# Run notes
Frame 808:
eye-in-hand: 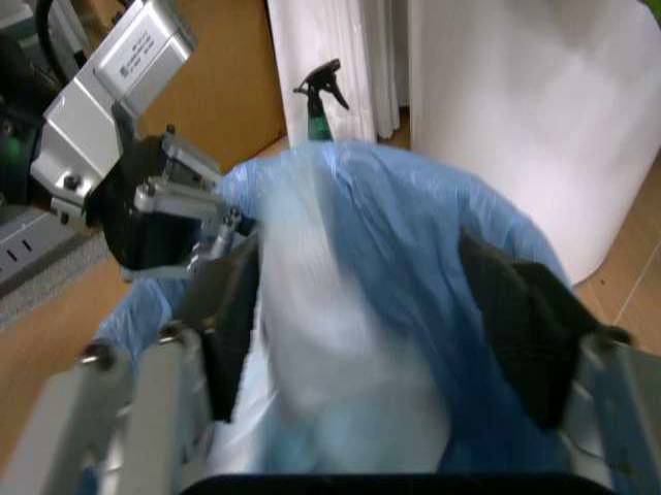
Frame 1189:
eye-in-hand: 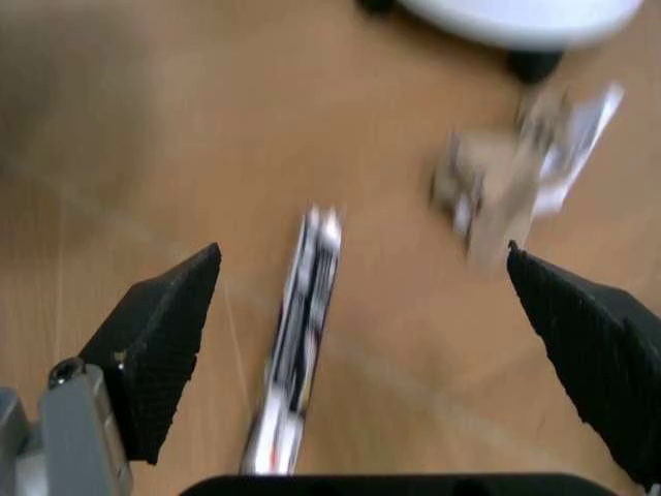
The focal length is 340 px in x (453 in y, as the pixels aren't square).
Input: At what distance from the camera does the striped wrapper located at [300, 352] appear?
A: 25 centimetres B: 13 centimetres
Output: A
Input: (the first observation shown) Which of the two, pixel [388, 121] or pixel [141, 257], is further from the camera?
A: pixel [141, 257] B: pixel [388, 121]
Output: B
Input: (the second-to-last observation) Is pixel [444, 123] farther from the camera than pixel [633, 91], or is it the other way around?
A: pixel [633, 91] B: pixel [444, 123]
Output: B
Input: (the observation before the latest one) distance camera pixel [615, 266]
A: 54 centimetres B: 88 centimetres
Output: A
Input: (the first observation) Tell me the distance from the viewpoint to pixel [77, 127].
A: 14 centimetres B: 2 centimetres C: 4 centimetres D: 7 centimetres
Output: A
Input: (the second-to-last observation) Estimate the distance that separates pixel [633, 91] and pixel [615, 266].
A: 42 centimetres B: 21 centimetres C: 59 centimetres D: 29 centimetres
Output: D
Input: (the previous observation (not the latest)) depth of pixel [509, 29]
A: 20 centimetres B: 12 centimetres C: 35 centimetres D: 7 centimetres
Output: C
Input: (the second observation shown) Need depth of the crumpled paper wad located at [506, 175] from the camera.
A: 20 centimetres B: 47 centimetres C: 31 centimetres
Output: C
